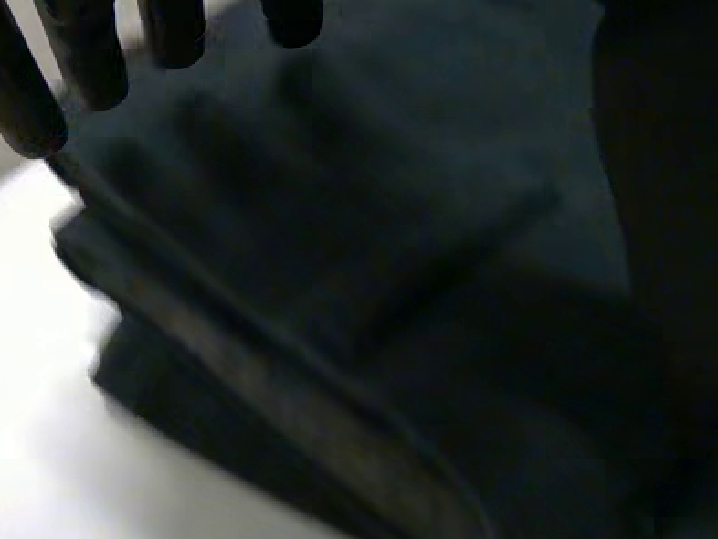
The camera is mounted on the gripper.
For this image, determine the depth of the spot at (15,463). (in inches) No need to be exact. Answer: Approximately 8 in.
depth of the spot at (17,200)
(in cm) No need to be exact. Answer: Approximately 47 cm.
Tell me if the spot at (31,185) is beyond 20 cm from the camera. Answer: Yes.
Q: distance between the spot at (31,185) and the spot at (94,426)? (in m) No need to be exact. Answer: Approximately 0.32 m.
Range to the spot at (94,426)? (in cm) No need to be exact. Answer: Approximately 22 cm.
